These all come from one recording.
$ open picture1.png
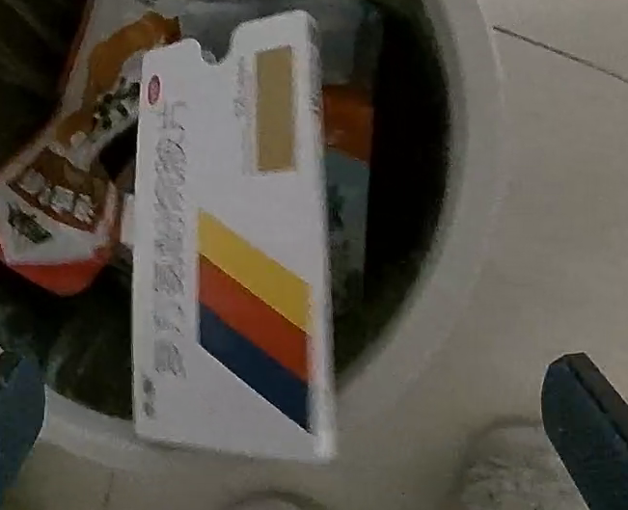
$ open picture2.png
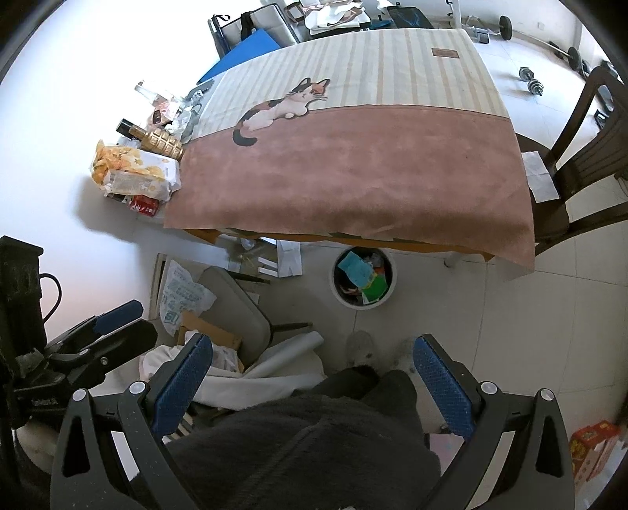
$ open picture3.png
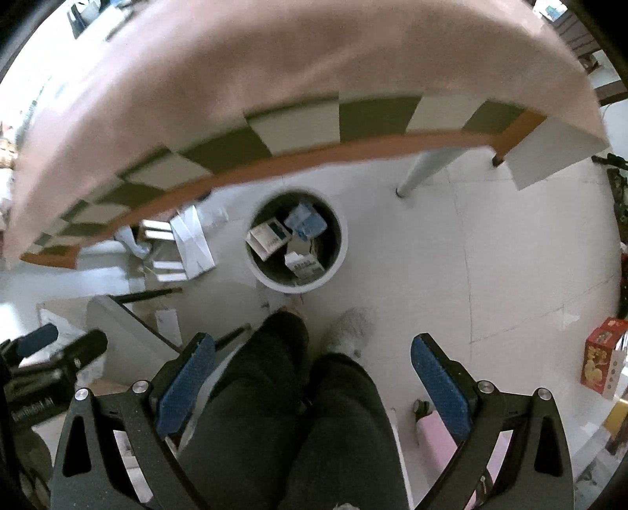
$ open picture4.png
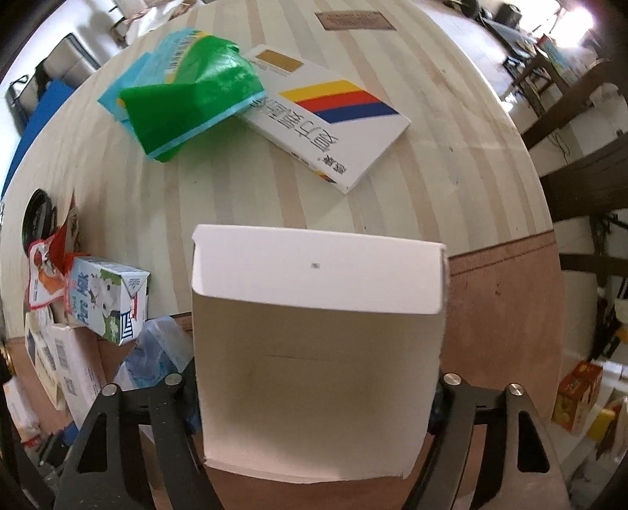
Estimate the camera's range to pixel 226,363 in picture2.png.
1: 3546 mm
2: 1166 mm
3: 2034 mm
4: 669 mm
4

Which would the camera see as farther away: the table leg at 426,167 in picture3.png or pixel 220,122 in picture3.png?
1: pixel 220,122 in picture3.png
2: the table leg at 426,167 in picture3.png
2

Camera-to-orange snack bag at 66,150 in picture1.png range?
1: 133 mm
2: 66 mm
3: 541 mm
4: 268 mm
4

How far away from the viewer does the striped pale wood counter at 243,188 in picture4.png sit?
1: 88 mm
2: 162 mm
2

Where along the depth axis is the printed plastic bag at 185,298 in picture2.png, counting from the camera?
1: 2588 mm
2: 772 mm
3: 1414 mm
2

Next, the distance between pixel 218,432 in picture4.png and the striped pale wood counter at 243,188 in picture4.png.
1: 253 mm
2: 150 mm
2

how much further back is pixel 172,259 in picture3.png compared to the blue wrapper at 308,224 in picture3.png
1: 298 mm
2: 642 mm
1

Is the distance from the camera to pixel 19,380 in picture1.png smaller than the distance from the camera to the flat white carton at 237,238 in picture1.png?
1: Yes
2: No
1

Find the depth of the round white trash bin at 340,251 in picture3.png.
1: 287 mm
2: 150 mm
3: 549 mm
3

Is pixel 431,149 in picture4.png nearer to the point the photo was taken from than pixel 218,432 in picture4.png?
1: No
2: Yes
1

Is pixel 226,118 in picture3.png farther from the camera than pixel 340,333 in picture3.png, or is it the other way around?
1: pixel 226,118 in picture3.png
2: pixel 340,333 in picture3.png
2

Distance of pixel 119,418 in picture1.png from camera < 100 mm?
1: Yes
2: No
2

